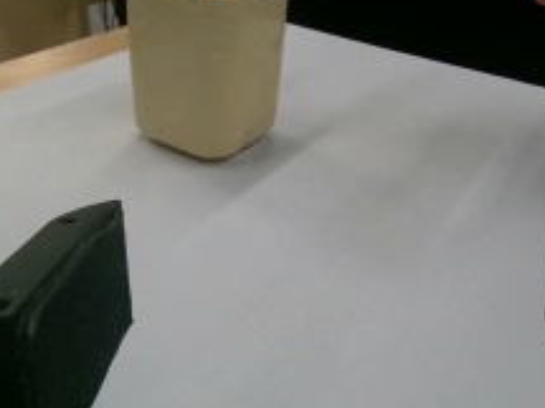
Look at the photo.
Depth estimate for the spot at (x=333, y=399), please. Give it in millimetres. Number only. 224
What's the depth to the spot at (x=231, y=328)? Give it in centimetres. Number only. 25.3
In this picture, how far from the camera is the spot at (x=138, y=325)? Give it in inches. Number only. 9.8
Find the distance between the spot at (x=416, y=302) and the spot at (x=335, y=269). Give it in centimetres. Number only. 4.5
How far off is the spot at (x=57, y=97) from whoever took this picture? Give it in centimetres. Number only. 43.9
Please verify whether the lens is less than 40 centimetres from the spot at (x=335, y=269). yes
